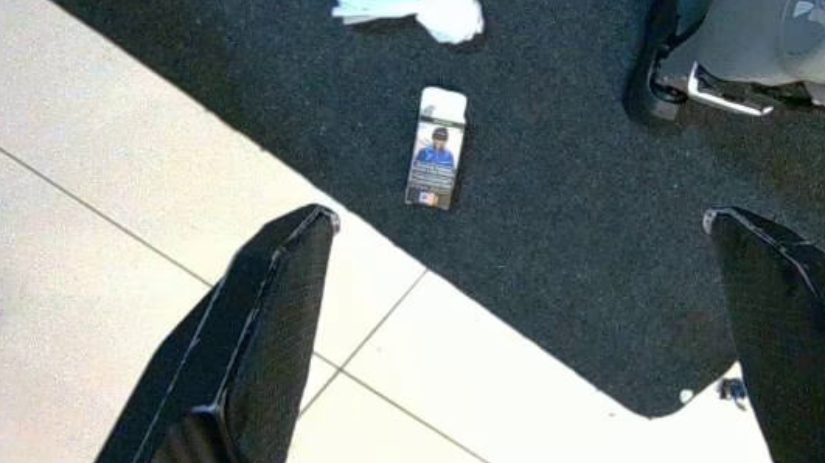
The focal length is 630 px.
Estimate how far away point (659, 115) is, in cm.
62.4
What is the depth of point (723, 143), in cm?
66.3
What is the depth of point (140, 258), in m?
0.717
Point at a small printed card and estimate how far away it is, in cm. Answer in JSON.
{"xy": [435, 148], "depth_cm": 65.0}
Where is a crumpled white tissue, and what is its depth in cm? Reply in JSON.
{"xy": [429, 11], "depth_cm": 60.1}
